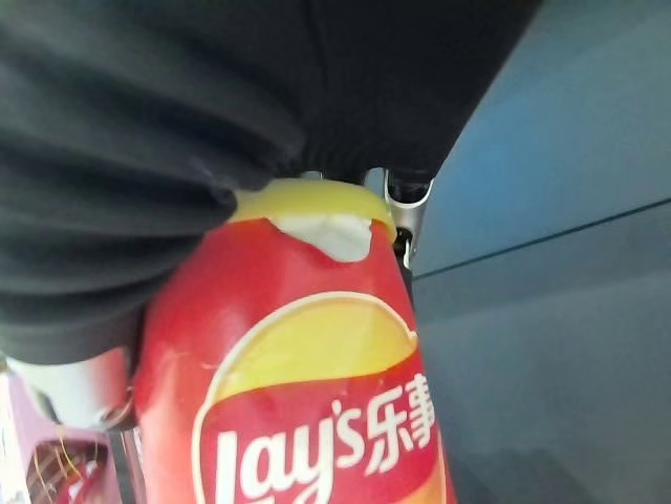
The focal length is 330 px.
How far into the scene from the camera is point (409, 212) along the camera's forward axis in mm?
115

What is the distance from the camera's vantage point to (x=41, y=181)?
4.6cm

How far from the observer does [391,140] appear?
6.9 centimetres

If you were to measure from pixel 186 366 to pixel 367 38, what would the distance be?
66 millimetres

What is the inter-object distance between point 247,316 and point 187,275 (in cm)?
1.6

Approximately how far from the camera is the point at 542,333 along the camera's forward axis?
0.775 ft

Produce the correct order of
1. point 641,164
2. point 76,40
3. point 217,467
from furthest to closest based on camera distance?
point 641,164 > point 217,467 > point 76,40

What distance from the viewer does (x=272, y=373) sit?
6.7 centimetres

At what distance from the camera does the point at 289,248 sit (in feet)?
0.232

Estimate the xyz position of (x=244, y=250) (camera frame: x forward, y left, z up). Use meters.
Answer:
(0.070, 0.016, 0.004)

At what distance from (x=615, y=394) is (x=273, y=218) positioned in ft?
0.870

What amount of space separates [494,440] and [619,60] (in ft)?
0.898

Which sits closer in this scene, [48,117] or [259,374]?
[48,117]

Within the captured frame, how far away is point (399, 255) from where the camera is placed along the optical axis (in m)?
0.121

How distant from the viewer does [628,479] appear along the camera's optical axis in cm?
21.1

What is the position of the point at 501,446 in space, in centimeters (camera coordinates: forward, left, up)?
(25.7, -14.2, -13.7)

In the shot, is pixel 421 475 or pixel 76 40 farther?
pixel 421 475
